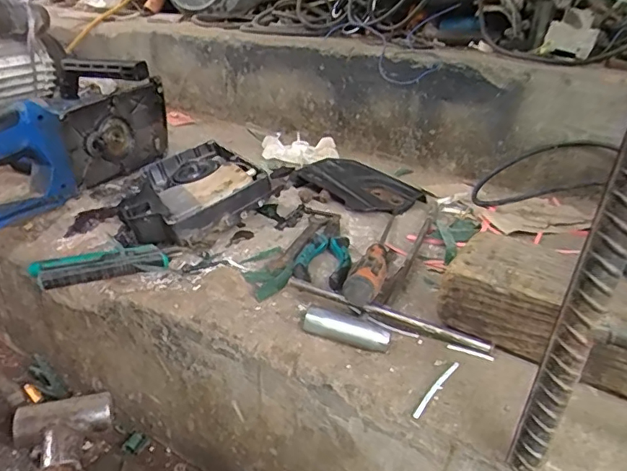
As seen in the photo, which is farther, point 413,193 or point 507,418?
point 413,193

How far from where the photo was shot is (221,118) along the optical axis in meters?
1.102

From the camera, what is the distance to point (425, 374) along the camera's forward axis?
388 millimetres

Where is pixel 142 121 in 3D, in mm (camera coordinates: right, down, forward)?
(-277, -184, 836)

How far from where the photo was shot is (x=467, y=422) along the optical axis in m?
0.352

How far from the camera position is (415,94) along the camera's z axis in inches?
33.35

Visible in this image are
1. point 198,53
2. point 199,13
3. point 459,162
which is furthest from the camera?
point 199,13

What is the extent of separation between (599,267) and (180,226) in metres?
0.425

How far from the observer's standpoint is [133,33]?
3.927 ft

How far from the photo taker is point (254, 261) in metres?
0.556

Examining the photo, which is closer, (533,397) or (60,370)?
(533,397)

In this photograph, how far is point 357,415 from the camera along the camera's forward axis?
0.383 metres

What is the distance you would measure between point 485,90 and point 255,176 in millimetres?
400

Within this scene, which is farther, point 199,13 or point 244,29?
point 199,13

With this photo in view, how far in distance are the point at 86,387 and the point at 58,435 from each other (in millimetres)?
91

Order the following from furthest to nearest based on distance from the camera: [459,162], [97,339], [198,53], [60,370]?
[198,53] > [459,162] > [60,370] > [97,339]

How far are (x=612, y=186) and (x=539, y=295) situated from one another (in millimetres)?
167

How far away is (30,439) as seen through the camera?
0.514 metres

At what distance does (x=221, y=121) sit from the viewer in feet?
3.606

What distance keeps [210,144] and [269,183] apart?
19.2 cm

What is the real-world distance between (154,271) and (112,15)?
1.078m

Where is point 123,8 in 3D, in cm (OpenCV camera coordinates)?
(-51.8, -61.9, 140.7)

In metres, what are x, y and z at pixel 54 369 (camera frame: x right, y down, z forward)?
(-0.311, 0.161, 0.618)
